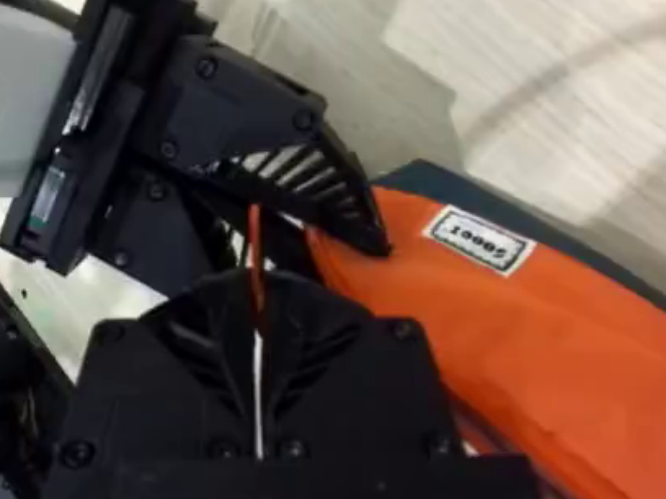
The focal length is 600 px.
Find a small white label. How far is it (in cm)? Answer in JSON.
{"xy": [493, 247], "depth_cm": 22.4}
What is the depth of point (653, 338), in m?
0.191
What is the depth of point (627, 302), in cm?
20.1
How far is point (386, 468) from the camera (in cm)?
10.2
